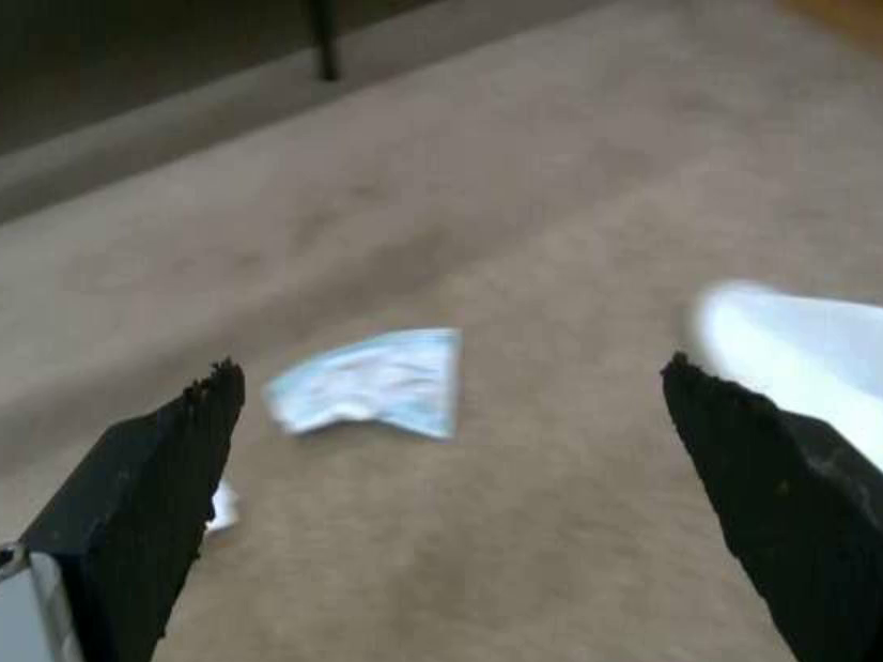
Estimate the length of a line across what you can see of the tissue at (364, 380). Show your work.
Real span ≈ 16.0 cm
Edge pixels: (273, 378), (459, 384)
Span in pixels = √((459 − 273)² + (384 − 378)²) = 186 px
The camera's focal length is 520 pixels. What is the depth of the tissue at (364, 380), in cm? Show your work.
Distance from the camera = focal length × real span ÷ span in pixels = 520 × 16.0 ÷ 186 = 44.7 cm
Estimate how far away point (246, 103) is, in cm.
73.4
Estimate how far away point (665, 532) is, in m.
0.362
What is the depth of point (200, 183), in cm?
64.2
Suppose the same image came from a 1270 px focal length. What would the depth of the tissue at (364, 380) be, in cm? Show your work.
Distance from the camera = focal length × real span ÷ span in pixels = 1270 × 16.0 ÷ 186 = 109.2 cm
